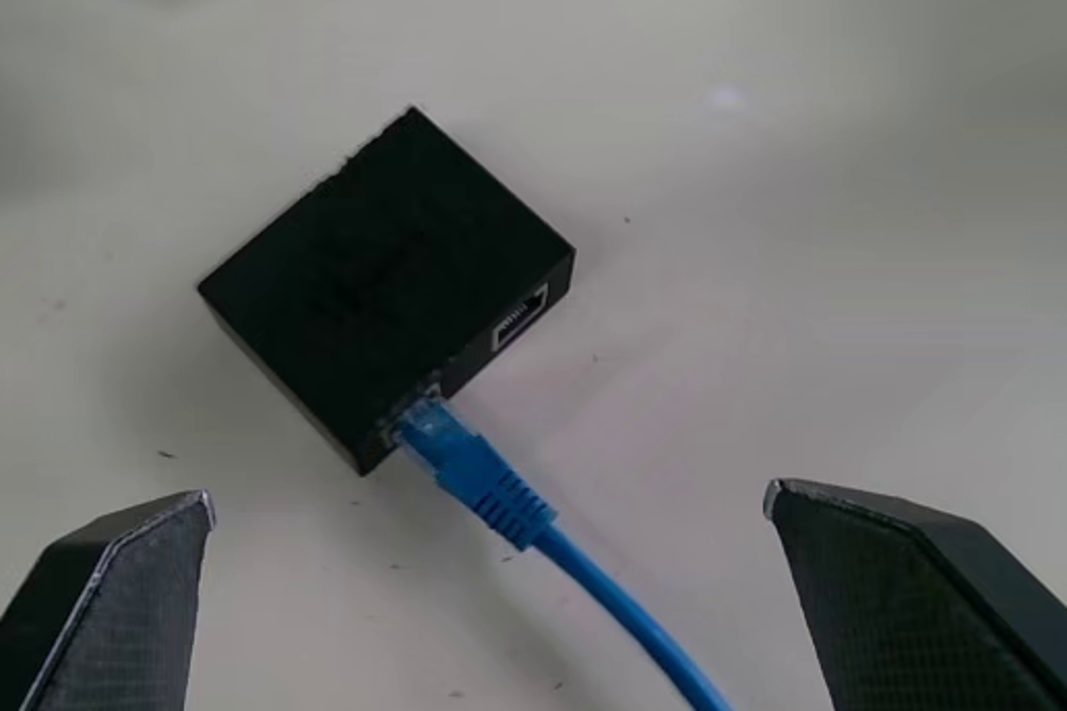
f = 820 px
required jaw opening for the small black box at pixel column 406, row 267: 0.06 metres
